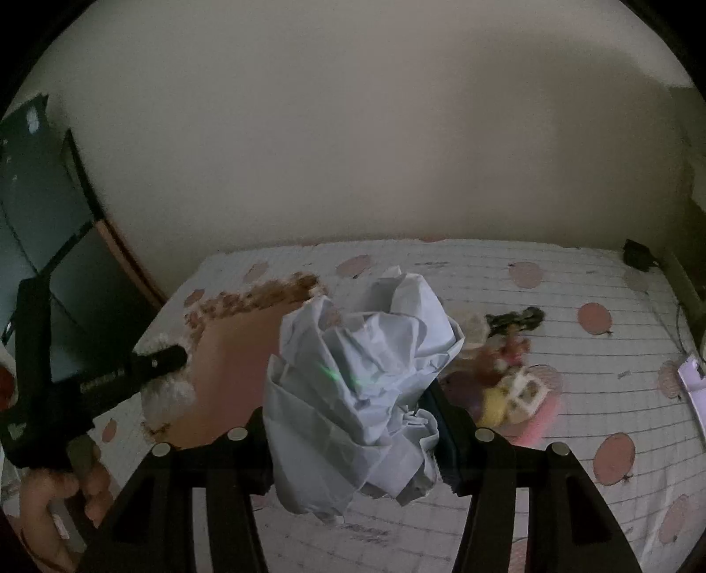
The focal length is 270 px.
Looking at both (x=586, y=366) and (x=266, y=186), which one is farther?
(x=266, y=186)

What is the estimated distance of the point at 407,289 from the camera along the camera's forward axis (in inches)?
3.55

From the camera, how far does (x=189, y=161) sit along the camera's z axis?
1.938ft

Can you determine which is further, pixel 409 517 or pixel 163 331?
pixel 163 331

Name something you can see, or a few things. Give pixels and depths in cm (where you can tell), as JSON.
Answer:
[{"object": "gridded tablecloth", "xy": [574, 282], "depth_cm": 34.5}, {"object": "phone", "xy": [695, 375]}, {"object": "swab bag", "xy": [170, 392]}, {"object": "box", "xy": [260, 300], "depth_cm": 36.6}]

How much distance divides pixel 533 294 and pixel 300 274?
13.74 inches

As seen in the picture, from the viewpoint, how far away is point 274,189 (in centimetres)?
59.8

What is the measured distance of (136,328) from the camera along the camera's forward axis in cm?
114.4

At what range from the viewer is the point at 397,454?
75mm

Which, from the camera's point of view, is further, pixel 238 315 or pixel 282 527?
pixel 238 315

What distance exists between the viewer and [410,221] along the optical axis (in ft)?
1.828

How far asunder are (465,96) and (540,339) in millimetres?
416

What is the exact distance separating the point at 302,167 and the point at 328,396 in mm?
585

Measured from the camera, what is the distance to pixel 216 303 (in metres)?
0.368

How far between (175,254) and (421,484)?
1.207 metres

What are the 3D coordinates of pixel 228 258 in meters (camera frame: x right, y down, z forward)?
(-0.383, -0.144, 0.718)

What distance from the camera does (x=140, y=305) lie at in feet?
3.819

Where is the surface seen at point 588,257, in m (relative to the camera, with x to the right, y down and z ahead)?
(0.441, -0.097, 0.370)
